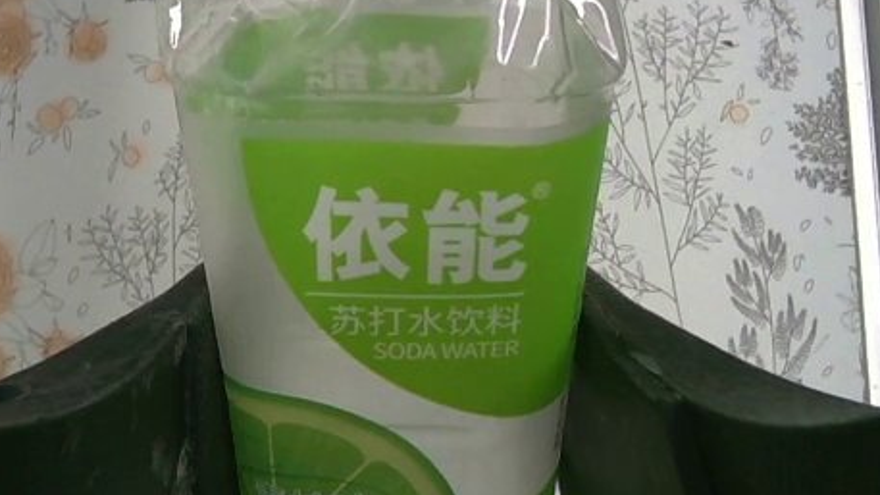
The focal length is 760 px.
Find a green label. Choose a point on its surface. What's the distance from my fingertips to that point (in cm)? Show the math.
Where the fingertips would meet: at (399, 254), depth: about 14.9 cm
Green label: at (432, 255), depth: about 8.9 cm
Forward = object depth - fingertip depth = 8.9 - 14.9 = -6.0 cm
Right of the fingertips: about 0.3 cm
Down from the fingertips: about -0.8 cm
Distance = sqrt(forward^2 + right^2 + down^2) = sqrt((-6.0)^2 + 0.3^2 + (-0.8)^2) = 6.1 cm
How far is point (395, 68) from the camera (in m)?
0.084
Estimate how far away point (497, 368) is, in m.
0.096
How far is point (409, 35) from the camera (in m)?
0.085
